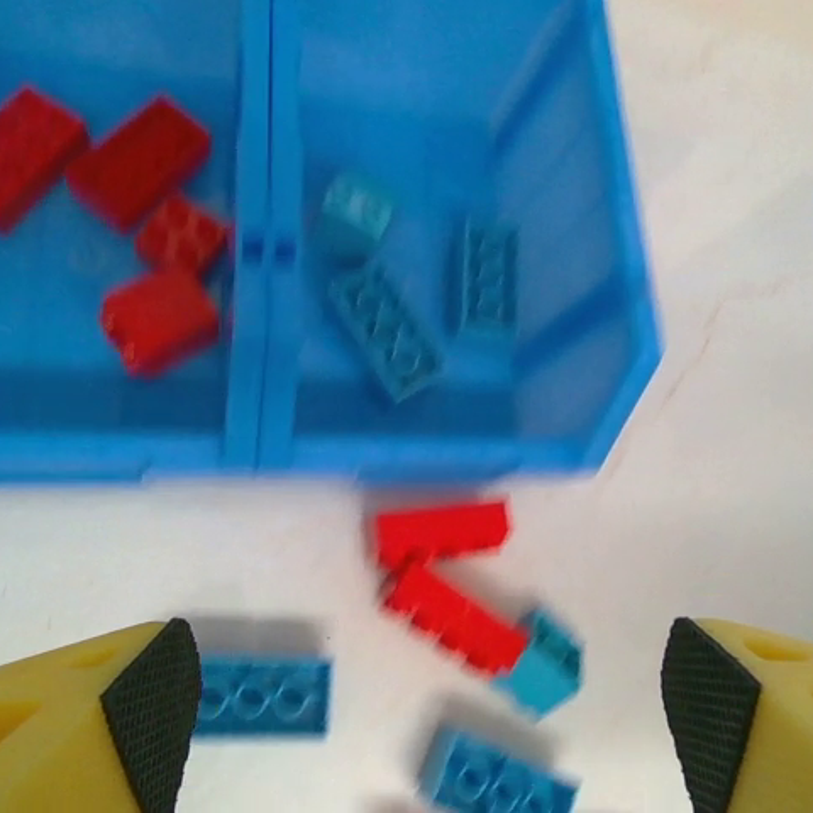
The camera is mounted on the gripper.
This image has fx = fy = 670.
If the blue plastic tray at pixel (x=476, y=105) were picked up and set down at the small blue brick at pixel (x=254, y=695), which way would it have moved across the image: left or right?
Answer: left
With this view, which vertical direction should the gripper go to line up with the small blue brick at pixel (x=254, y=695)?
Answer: down
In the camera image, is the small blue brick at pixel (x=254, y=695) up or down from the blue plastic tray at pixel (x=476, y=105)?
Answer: down
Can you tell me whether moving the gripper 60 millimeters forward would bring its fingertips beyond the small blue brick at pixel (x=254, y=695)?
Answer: No.
